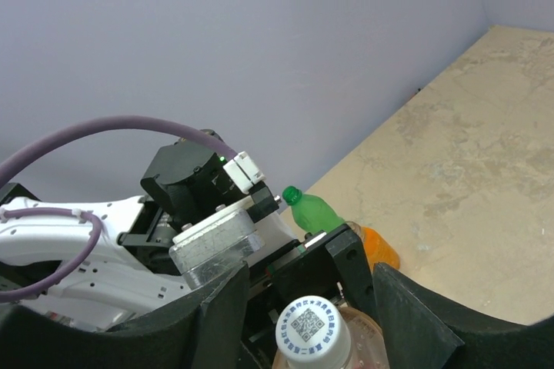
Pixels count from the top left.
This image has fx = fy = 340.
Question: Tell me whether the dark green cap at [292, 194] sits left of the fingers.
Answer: Yes.

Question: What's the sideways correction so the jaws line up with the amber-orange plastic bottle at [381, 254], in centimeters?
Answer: 10.1 right

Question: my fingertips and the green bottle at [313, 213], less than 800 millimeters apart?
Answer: Yes.

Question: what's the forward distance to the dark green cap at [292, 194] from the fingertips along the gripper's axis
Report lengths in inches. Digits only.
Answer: 12.4

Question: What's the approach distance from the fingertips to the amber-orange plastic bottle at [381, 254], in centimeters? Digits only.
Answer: 21.3

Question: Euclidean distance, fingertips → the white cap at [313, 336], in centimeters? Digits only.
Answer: 2.7

